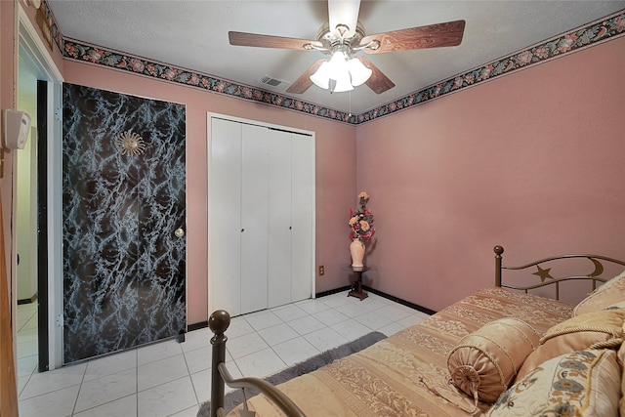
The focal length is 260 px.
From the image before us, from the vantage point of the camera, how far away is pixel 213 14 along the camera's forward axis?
1.81 m

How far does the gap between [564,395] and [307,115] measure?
11.0ft

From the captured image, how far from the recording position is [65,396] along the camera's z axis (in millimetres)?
1728

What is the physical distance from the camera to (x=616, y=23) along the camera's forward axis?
1823mm

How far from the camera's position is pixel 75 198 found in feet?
6.68

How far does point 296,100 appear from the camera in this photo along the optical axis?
331 centimetres

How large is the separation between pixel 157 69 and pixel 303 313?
2927 mm

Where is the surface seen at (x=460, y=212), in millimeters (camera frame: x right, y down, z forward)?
(1536, 41, 2719)

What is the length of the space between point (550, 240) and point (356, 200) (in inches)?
87.6

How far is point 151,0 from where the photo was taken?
5.54ft

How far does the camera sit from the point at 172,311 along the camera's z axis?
2.42 metres

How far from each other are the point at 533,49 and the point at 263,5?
2.22 metres

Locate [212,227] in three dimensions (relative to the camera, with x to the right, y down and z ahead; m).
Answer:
(-1.05, 0.19, 2.74)

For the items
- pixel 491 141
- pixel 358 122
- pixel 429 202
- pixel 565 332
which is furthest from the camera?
pixel 358 122

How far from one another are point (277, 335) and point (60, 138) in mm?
2446

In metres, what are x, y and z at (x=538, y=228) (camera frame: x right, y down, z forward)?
(1.90, 0.16, 2.21)

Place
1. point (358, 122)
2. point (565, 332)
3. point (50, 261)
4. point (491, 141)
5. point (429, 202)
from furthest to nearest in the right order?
point (358, 122) → point (429, 202) → point (491, 141) → point (50, 261) → point (565, 332)

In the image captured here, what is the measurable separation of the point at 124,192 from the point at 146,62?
1.22 metres

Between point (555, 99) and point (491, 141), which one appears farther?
point (491, 141)

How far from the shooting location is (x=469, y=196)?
8.68 ft

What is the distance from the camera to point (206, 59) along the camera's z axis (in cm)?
239

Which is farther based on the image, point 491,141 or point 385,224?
point 385,224

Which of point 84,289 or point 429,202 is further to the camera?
point 429,202
